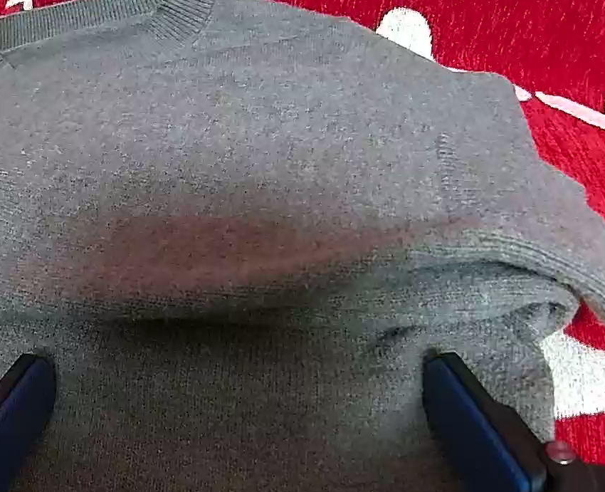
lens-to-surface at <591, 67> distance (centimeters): 25.1
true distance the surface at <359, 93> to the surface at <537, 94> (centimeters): 15.7
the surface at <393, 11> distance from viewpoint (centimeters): 23.7
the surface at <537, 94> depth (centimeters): 25.7
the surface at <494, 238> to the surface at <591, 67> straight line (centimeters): 25.3
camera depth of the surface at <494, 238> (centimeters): 10.8
